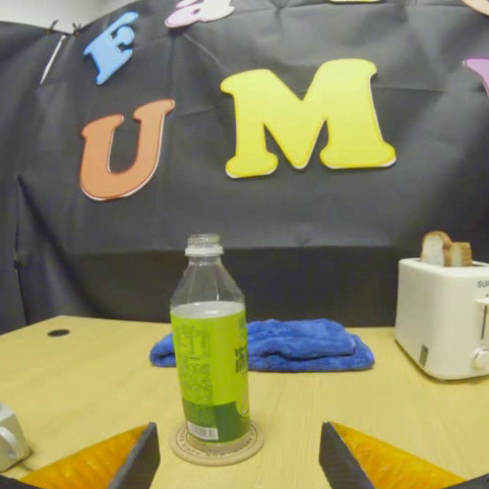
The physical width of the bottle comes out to 0.056 metres.
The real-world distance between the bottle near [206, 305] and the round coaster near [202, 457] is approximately 0.155 metres.
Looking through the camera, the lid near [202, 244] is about 0.255 metres away.
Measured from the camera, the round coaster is 0.248 metres away.
